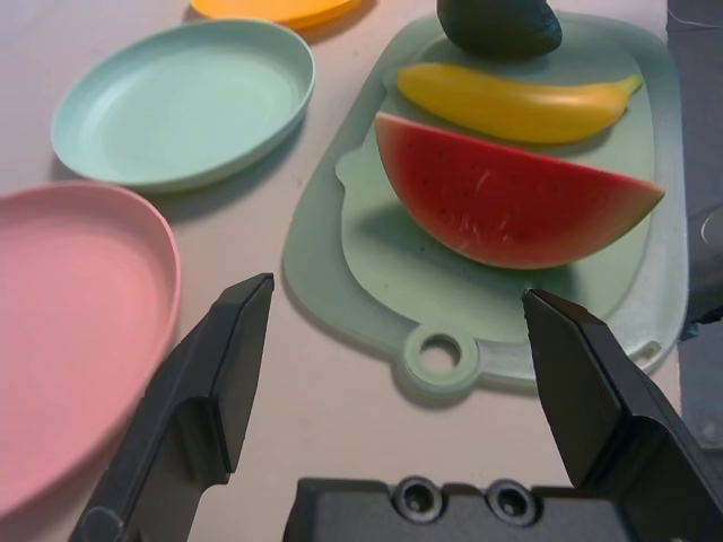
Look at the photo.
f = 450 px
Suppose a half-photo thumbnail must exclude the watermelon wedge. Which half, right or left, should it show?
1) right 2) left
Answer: 2
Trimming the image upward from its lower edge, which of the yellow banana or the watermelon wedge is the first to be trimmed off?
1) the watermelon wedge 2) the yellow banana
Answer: 1
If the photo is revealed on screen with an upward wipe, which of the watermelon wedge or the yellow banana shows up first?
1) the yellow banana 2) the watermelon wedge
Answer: 2
